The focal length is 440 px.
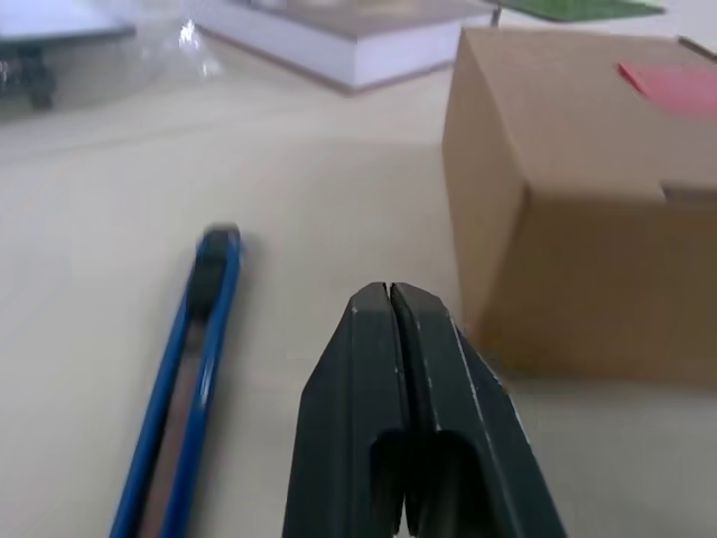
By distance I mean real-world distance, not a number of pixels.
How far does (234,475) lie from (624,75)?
0.594 feet

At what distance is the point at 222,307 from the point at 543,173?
0.308 ft

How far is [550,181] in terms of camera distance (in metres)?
0.09

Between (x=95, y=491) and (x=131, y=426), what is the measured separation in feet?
0.05

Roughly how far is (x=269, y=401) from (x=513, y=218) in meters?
0.07

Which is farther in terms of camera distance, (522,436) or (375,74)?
(375,74)

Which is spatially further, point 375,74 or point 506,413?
point 375,74

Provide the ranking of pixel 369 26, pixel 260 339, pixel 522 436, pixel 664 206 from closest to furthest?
pixel 522 436
pixel 664 206
pixel 260 339
pixel 369 26

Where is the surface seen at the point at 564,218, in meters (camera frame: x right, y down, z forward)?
(0.042, -0.011, 0.087)

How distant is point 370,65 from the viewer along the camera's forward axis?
0.935ft

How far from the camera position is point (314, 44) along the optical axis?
292mm

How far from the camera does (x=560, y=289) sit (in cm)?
9.9

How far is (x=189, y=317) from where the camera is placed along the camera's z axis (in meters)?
0.13

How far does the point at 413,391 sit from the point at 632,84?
14.9 centimetres

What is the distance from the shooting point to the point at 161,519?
0.09 metres

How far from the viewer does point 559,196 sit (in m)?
0.09

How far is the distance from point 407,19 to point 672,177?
0.842 ft

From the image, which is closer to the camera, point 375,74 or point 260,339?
point 260,339

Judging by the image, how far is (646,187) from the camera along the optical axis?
3.39 inches

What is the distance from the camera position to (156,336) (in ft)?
0.42

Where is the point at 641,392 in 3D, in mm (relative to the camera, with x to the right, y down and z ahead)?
(75, 32, 113)

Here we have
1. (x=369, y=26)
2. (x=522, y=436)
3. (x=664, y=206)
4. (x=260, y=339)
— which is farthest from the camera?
(x=369, y=26)

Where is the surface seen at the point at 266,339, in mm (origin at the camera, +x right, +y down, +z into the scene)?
(-26, 20, 129)
